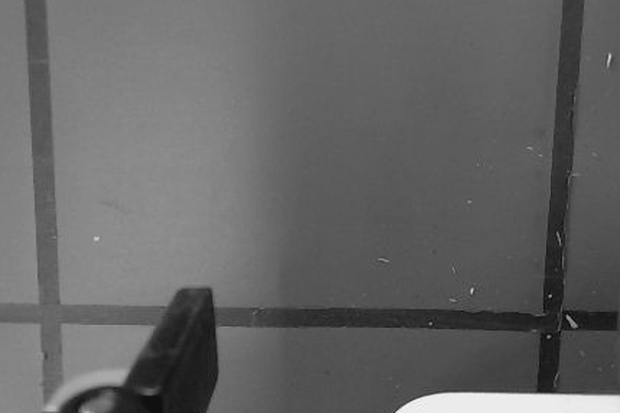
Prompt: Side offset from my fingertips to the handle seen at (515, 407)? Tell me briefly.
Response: Taken left-right from the claw, the handle seen at (515, 407) is located 2.6 cm right.

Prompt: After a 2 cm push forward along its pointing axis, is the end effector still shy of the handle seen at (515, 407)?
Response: no

